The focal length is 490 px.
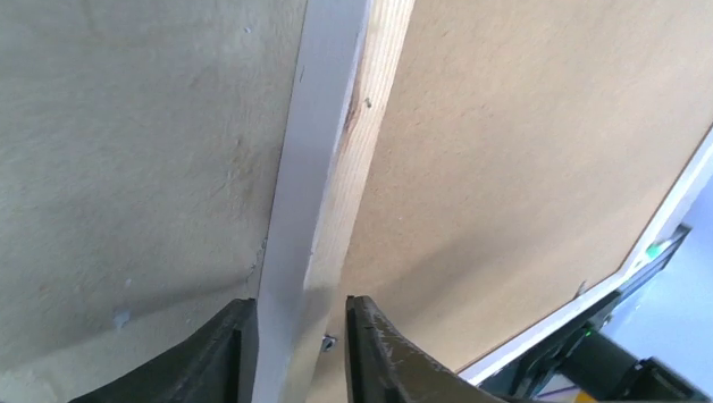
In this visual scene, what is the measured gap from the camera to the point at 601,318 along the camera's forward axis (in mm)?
582

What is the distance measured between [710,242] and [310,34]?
0.750m

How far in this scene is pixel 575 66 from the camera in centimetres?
20.9

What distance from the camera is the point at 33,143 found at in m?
0.094

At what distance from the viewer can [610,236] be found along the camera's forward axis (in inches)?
15.96

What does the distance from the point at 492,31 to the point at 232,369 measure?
0.415 ft

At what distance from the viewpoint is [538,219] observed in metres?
0.274

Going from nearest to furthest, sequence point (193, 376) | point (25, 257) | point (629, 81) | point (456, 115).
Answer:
point (193, 376) → point (25, 257) → point (456, 115) → point (629, 81)

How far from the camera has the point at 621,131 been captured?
0.287 meters

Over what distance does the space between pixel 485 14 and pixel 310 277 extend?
3.76 inches

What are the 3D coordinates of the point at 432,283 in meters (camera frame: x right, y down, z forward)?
(0.034, 0.038, 0.226)

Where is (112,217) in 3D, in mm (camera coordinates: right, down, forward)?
(-59, 4, 114)

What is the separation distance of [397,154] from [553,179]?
13.2 centimetres

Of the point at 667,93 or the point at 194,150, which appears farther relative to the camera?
the point at 667,93

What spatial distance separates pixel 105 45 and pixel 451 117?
0.360 ft

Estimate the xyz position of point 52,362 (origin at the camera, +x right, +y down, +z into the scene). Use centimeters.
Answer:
(-8.1, 4.3, 12.3)

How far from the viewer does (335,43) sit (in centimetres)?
11.6

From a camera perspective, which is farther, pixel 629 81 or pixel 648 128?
pixel 648 128

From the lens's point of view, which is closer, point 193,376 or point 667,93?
point 193,376

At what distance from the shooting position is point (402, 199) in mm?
175

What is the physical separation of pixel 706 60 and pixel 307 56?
0.317 metres

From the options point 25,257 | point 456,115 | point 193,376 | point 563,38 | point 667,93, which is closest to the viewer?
point 193,376

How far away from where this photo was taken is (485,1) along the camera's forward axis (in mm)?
149
